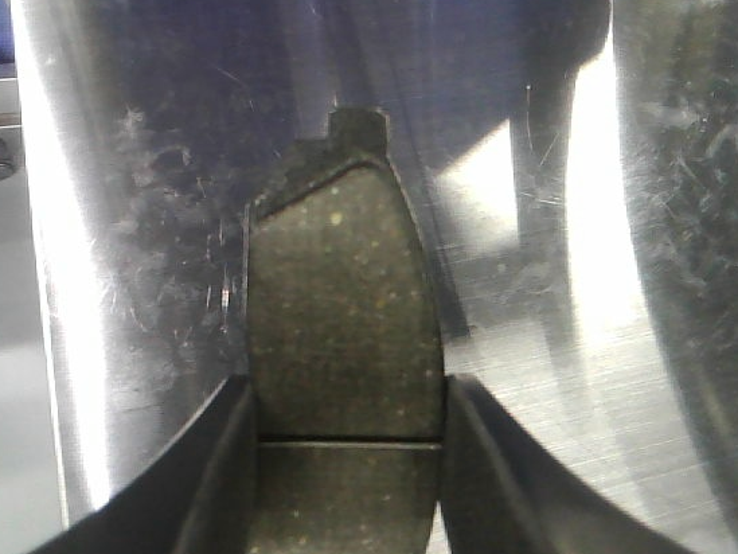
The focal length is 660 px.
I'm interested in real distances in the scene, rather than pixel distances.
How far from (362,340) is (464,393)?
0.063 ft

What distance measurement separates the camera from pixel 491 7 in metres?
0.316

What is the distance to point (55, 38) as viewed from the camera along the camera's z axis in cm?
27.7

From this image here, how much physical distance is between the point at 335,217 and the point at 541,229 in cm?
19.5

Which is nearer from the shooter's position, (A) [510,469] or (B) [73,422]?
(A) [510,469]

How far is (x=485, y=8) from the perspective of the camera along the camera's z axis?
31.5 cm

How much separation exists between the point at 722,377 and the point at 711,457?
3.3 cm

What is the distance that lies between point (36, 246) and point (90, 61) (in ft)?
0.271

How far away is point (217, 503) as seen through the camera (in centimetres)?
9.0

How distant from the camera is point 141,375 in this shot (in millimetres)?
247

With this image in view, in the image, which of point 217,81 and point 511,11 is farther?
point 511,11

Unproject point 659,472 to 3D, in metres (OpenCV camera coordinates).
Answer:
(0.112, 0.076, 0.266)

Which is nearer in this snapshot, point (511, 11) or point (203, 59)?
point (203, 59)

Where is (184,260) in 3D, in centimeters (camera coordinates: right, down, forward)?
(-7.2, -0.6, 26.0)

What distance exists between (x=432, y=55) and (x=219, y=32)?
95mm

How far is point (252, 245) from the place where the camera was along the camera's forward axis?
0.357ft

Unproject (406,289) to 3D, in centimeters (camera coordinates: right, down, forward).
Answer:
(0.6, 0.2, 11.3)

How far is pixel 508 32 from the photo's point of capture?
0.313 metres

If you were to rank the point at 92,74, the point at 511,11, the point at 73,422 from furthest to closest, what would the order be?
1. the point at 511,11
2. the point at 92,74
3. the point at 73,422

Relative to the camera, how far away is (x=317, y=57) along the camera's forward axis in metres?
0.293

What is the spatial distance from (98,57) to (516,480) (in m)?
0.261

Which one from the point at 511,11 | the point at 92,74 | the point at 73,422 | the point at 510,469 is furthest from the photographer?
the point at 511,11

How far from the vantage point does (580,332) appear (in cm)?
27.5
